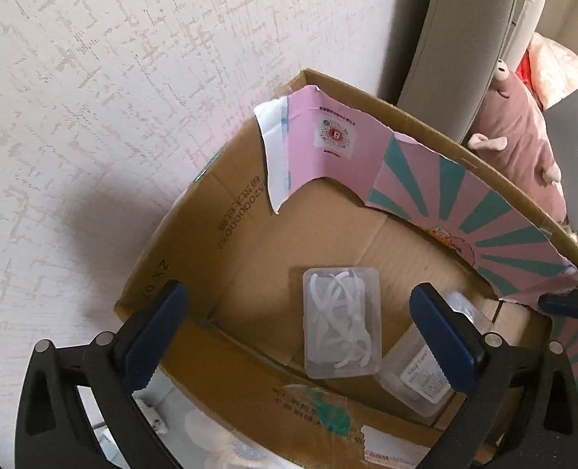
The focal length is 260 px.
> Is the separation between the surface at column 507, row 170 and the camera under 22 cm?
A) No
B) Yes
A) No
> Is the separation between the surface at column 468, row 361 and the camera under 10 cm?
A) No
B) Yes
B) Yes
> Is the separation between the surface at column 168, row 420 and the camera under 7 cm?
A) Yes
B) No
B) No
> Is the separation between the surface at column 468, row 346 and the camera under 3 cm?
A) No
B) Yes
A) No
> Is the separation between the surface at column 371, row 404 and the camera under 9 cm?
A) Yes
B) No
B) No
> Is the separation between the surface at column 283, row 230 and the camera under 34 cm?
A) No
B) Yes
B) Yes
